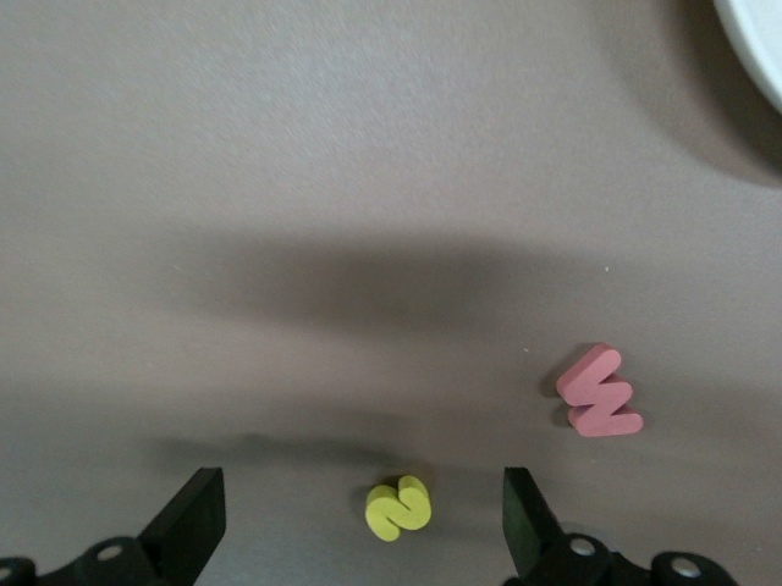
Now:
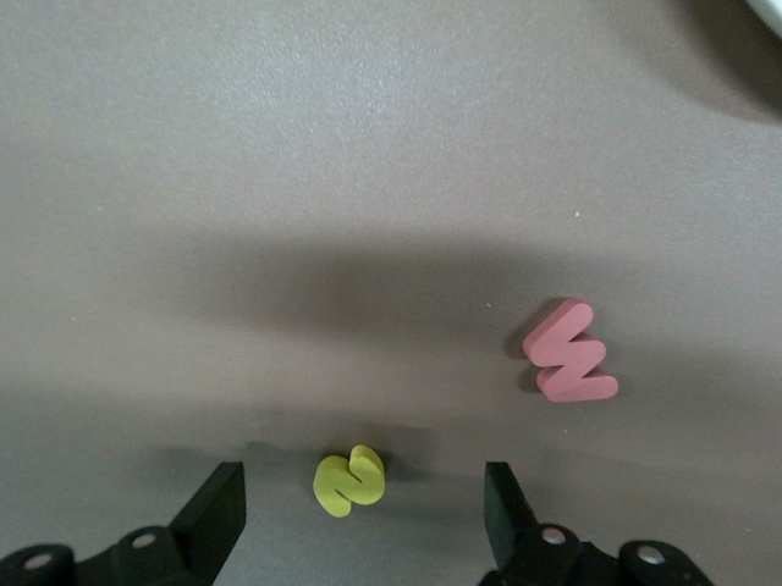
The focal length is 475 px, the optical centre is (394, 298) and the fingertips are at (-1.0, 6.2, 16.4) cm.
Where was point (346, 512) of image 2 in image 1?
[395, 536]
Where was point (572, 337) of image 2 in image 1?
[602, 380]
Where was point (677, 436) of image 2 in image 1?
[697, 465]
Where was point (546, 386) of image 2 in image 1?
[578, 422]
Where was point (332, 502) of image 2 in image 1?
[382, 528]
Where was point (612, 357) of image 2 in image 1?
[637, 395]
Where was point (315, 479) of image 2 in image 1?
[367, 507]
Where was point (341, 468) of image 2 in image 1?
[391, 497]
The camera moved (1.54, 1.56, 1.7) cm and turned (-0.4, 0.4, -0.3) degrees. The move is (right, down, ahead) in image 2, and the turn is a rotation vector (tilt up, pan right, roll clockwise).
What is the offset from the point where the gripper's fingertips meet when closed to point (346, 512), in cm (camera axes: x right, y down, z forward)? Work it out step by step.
In image 1: (395, 536)
Lens distortion: small
Without the rotation = (395, 536) rotated by (0.4, -0.4, 0.3) degrees = (390, 532)
Shift in x = 390 − 346 = 44 px
Pixels from centre = 390 − 394 = -4 px
Depth = (focal length × move right − pixels from centre × move ahead) / shift = (475 × 1.54 − (-4) × 1.7) / 44 = (731.5 − (-6.8)) / 44 = 738.3 / 44 = 16.8 cm
Right of the camera = (x − centre x) × depth / focal length = (346 − 394) × 16.8 / 475 = -1.7 cm
Down from the camera = (y − centre y) × depth / focal length = (512 − 298) × 16.8 / 475 = 7.6 cm
Offset = (right, down, depth) − fingertips = (-1.7, 7.6, 16.8) − (-1.0, 6.2, 16.4) = (-0.7, 1.4, 0.4) cm
Would the fingertips close on that exact spot? maybe
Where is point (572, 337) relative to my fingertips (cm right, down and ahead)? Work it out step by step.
In image 1: (602, 380)
Lens distortion: small
Without the rotation = (602, 380) rotated by (0.4, -0.4, 0.3) degrees = (597, 377)
Shift in y = 377 − 337 = 40 px
Pixels from centre = 377 − 298 = 79 px
Depth = (focal length × move down − pixels from centre × move ahead) / shift = (475 × 1.56 − 79 × 1.7) / 40 = (741 − 134.3) / 40 = 606.7 / 40 = 15.2 cm
Right of the camera = (x − centre x) × depth / focal length = (572 − 394) × 15.2 / 475 = 5.7 cm
Down from the camera = (y − centre y) × depth / focal length = (337 − 298) × 15.2 / 475 = 1.2 cm
Offset = (right, down, depth) − fingertips = (5.7, 1.2, 15.2) − (-1.0, 6.2, 16.4) = (6.7, -5.0, -1.2) cm
Would the fingertips close on that exact spot? no
